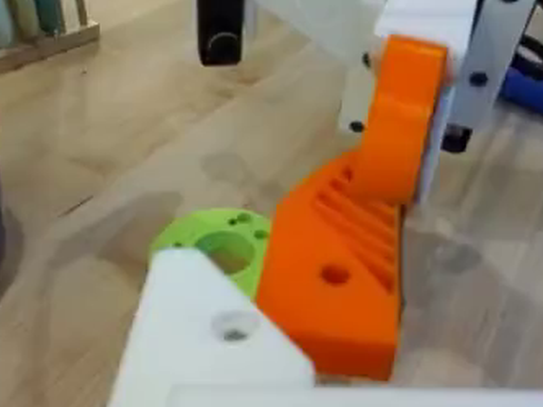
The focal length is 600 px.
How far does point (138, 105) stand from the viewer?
1.731ft

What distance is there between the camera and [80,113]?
512mm

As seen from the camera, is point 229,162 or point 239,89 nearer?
point 229,162

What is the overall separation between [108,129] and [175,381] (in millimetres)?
425

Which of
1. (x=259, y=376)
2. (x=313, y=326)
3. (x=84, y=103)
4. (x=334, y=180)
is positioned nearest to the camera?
(x=259, y=376)

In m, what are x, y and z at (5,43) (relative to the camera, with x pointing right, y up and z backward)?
(-0.236, 0.144, -0.543)

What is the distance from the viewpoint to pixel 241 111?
531mm

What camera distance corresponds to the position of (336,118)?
53.6 centimetres

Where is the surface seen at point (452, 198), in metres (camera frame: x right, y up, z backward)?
(0.142, 0.004, -0.457)

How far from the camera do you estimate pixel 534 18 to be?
77.0 cm

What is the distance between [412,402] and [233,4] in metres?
0.300

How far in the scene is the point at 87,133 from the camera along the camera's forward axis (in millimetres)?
489

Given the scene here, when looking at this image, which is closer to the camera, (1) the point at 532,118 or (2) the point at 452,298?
(2) the point at 452,298

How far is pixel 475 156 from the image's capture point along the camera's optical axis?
50.7 cm

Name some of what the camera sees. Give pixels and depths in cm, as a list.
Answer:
- orange ridged plastic wedge (357, 229): 15.6 cm

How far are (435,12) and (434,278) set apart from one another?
0.740 feet

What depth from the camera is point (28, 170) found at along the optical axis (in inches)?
17.61

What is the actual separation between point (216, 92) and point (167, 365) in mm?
474
